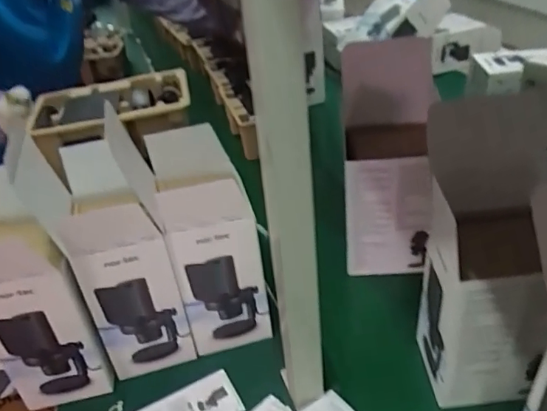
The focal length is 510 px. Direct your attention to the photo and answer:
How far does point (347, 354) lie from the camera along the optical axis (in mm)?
998

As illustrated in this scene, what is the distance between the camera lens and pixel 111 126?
0.672m

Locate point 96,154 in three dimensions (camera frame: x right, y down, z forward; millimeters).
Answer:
(-238, -69, 695)

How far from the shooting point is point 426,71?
1.015 m

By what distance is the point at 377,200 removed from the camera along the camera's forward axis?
0.789 meters

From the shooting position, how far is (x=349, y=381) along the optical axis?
102.0 centimetres

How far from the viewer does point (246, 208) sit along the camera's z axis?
2.087 ft

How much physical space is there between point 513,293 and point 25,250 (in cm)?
52.8

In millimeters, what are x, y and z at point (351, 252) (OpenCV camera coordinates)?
(133, 80, 867)

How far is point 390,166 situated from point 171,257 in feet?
1.116

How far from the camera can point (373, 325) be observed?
3.140 feet

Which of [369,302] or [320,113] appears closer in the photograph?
[369,302]

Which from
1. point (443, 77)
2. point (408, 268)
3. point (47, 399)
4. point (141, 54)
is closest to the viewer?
point (47, 399)

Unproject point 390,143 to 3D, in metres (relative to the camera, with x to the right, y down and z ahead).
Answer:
(0.194, -0.103, 0.844)

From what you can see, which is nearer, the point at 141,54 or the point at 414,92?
the point at 414,92

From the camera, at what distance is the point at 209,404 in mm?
703

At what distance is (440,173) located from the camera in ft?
2.460

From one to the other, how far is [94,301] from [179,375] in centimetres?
19.4

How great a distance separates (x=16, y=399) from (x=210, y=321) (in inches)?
19.59

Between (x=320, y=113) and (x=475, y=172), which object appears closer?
(x=475, y=172)

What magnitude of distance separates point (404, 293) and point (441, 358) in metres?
0.264

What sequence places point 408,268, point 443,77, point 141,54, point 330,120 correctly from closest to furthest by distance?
point 408,268 < point 330,120 < point 443,77 < point 141,54

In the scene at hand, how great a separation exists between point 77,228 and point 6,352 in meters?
0.204
